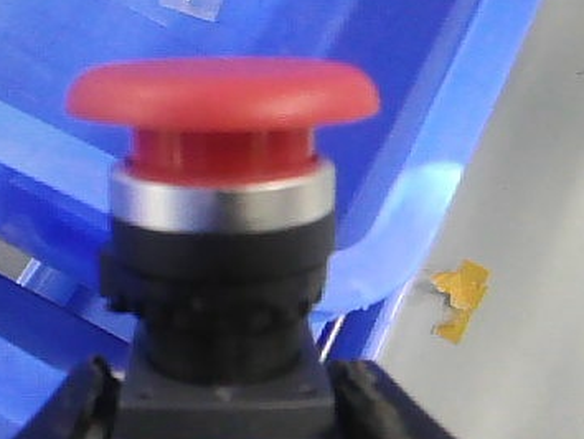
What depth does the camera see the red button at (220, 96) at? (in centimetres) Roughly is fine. 9 cm
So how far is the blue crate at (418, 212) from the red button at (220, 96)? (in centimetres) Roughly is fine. 13 cm
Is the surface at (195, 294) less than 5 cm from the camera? nope
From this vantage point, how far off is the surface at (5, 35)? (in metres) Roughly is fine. 0.42 m
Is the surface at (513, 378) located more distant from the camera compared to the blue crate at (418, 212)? yep
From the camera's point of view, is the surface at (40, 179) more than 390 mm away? nope
